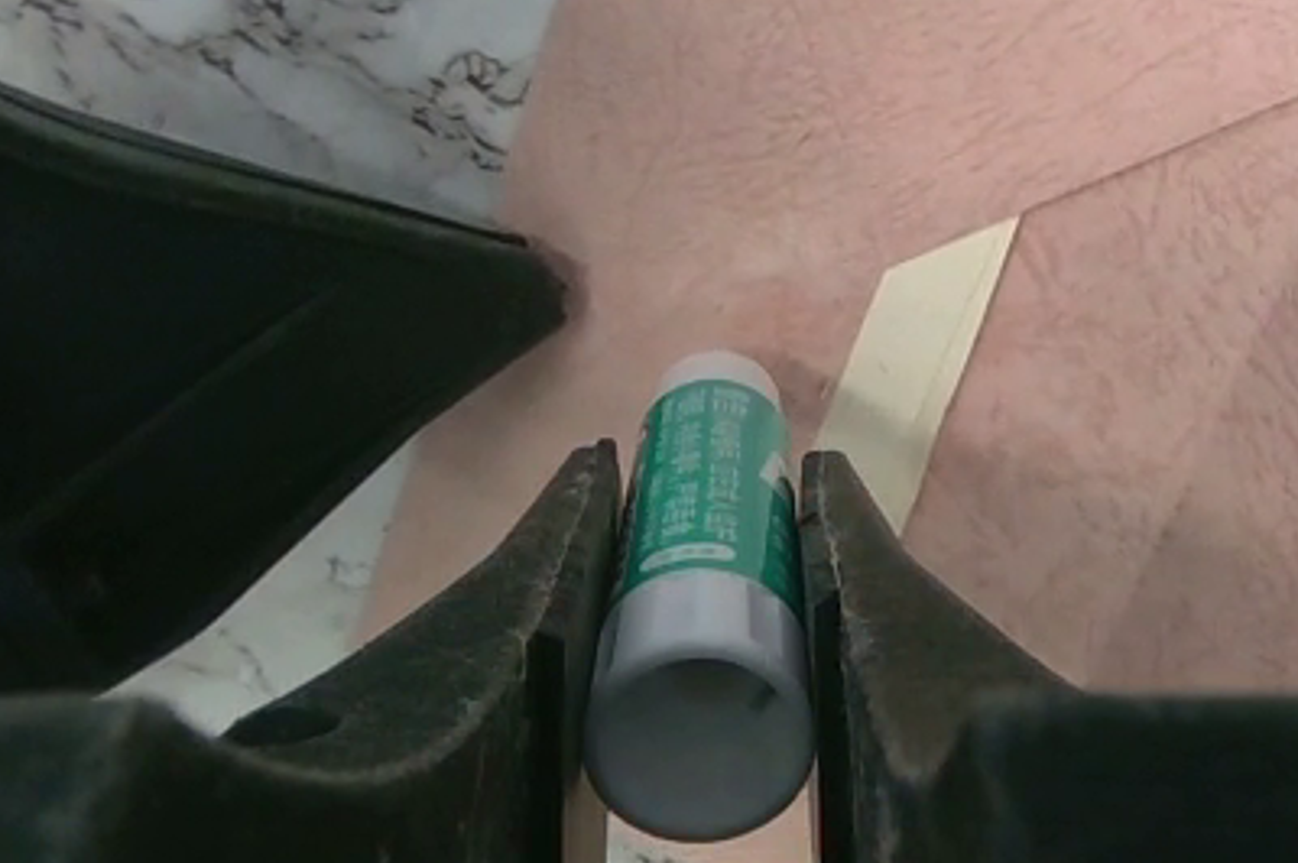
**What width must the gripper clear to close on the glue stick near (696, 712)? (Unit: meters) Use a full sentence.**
A gripper closing on the glue stick near (696, 712) needs an opening of about 0.016 m.

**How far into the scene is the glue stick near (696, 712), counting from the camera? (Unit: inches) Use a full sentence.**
The glue stick near (696, 712) is at a depth of 4.1 in.

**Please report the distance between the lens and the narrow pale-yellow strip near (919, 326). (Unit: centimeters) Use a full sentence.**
The narrow pale-yellow strip near (919, 326) sits 18.2 cm from the camera.

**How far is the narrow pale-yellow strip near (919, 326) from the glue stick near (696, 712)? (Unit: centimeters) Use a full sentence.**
Measured point to point, the narrow pale-yellow strip near (919, 326) and the glue stick near (696, 712) are 8.8 cm apart.

